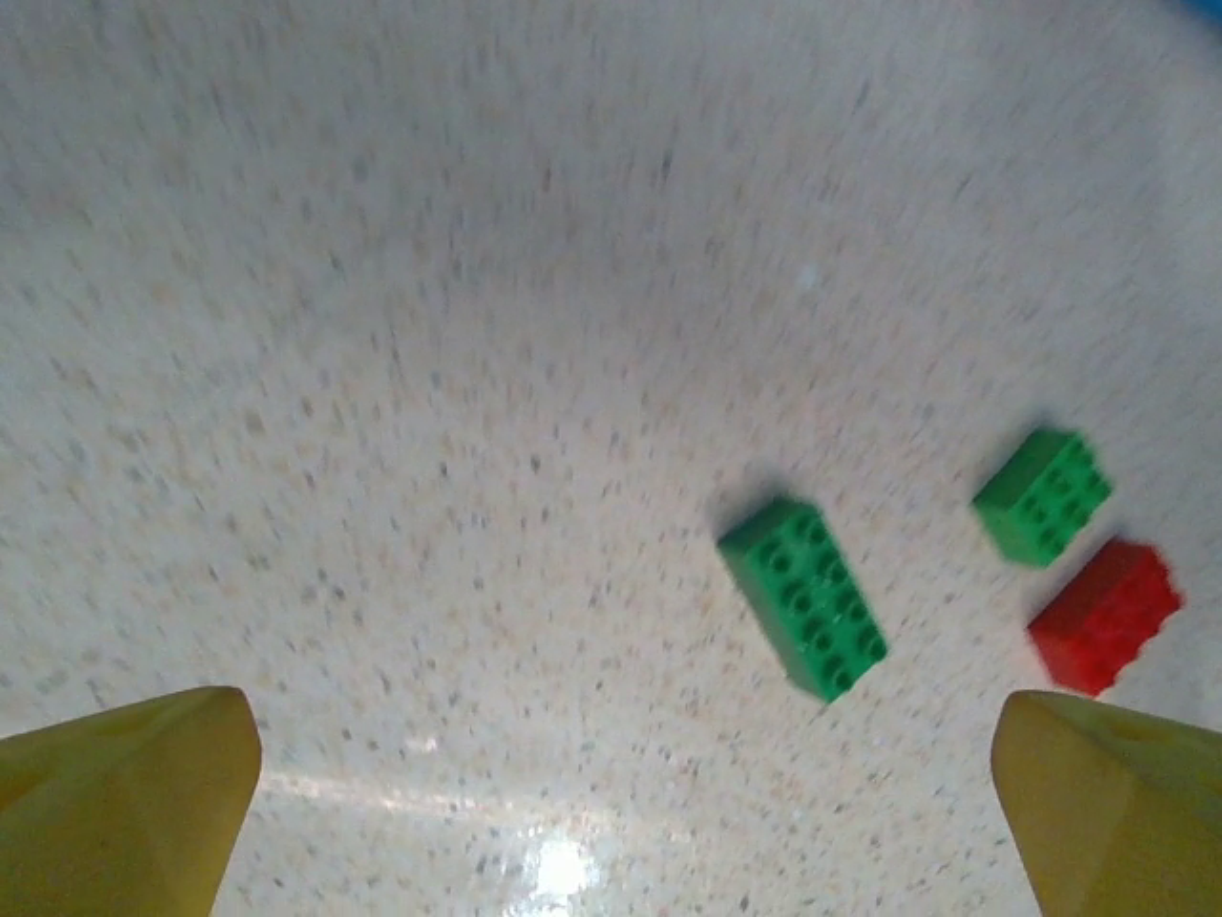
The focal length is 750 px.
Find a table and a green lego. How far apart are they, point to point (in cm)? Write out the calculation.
Table: pixel (382, 287), depth ≈ 20.9 cm
Green lego: pixel (804, 597), depth ≈ 24.1 cm
Difference in the image plane ≈ 15.8 cm
Depth difference = 24.1 - 20.9 = 3.2 cm
Straight-line distance = √(difference in the image plane² + depth difference²) = √(15.8² + 3.2²) = 16.1 cm
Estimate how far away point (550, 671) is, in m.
0.232
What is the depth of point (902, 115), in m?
0.272
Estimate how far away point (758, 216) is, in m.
0.252
